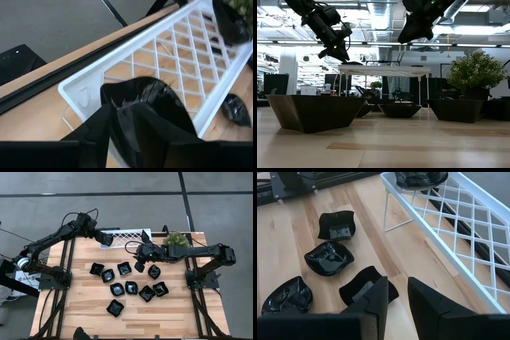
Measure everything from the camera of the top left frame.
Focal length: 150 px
end effector lateral offset to the white lattice tray at <220, 88> - Right: 0.154 metres
TCP advance needed to reach the white lattice tray at <220, 88> - 0.111 metres
